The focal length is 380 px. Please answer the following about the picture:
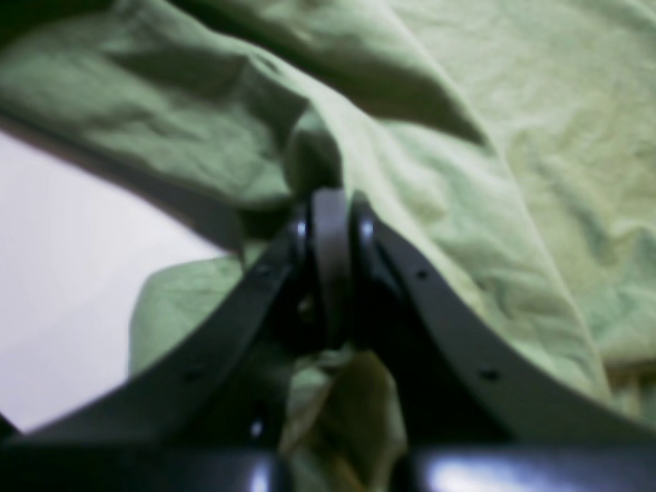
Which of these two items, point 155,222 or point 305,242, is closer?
point 305,242

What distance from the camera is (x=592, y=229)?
0.506 ft

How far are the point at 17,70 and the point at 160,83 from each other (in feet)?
0.144

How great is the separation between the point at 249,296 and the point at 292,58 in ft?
0.310

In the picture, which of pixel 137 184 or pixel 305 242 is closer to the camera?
pixel 305 242

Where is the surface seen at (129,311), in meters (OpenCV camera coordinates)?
(-0.069, 0.023, 0.134)

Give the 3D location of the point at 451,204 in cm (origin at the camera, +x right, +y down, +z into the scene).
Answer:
(4.5, -1.5, 13.5)

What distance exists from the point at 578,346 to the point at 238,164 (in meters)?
0.135

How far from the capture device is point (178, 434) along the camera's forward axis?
0.047 m

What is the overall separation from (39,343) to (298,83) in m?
0.121

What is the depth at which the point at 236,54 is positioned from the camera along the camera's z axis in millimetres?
119

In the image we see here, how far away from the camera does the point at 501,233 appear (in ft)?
0.428

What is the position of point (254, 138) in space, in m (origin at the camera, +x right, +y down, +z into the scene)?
(-0.024, -0.036, 0.125)

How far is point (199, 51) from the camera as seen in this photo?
12.0 cm

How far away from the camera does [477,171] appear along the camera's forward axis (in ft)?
0.451

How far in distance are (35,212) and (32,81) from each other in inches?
1.67

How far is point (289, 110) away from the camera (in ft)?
0.391

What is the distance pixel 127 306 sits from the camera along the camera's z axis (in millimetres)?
134

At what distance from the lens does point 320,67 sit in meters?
0.133

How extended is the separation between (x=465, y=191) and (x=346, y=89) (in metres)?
0.058
